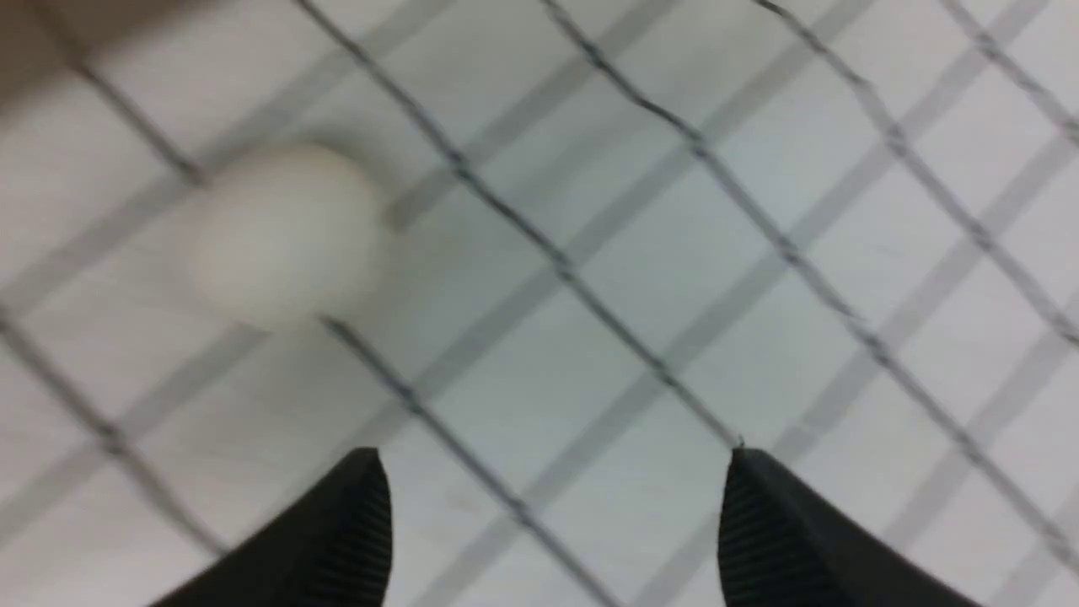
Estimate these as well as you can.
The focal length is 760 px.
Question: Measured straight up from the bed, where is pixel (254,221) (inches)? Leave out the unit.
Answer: 1.3

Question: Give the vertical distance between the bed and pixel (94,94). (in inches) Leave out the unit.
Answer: 0.0

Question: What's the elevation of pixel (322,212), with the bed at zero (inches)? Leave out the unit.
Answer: 1.1

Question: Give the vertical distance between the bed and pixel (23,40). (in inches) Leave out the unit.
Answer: 0.6

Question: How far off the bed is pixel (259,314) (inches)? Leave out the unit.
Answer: 1.1

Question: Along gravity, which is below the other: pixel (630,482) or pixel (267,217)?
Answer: pixel (630,482)

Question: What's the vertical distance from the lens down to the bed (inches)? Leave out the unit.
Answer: 7.1

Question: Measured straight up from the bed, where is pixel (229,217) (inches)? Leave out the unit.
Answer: 1.3

